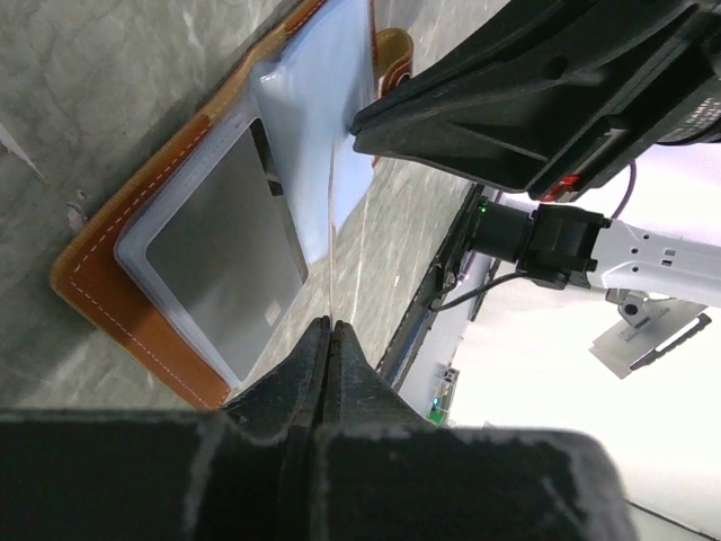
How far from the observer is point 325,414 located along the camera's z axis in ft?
0.27

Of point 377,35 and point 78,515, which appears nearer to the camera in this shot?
point 78,515

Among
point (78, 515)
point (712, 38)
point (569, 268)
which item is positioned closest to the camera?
point (78, 515)

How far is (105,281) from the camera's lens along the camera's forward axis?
11.5 cm

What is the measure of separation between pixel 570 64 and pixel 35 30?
0.15m

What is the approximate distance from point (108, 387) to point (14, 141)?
0.07 m

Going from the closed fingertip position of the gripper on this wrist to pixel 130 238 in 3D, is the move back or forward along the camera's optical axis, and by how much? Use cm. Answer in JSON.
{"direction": "back", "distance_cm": 3.5}

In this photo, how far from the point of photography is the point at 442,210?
45.8cm

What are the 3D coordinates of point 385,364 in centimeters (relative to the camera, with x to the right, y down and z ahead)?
(2.4, 8.9, 45.9)

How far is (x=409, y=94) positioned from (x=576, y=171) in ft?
0.25

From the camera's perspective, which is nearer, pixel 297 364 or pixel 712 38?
pixel 297 364

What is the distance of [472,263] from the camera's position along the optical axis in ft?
2.34

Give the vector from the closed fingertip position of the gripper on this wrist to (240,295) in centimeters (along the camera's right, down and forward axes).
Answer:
(-3.3, -1.0, 1.6)

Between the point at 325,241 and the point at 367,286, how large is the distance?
11.7 cm

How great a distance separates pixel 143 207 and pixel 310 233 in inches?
3.46

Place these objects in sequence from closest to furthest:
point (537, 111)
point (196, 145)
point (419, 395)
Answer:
1. point (196, 145)
2. point (537, 111)
3. point (419, 395)

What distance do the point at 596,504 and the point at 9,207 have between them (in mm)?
112

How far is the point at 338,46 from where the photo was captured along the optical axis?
6.72 inches

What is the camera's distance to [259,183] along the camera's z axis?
153 millimetres

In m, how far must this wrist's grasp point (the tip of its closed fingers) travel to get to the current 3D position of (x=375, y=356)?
0.28

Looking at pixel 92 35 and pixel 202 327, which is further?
pixel 202 327

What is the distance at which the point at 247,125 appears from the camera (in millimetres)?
138

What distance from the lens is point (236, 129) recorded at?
13.5 cm

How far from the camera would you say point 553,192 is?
21.5 cm

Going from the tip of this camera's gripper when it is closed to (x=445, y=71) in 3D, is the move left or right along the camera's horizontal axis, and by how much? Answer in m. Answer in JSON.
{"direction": "right", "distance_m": 0.041}

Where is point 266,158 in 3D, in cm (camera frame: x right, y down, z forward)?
(-2.9, -3.5, 15.2)

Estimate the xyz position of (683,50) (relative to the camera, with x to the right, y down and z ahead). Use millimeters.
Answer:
(103, -71, 156)
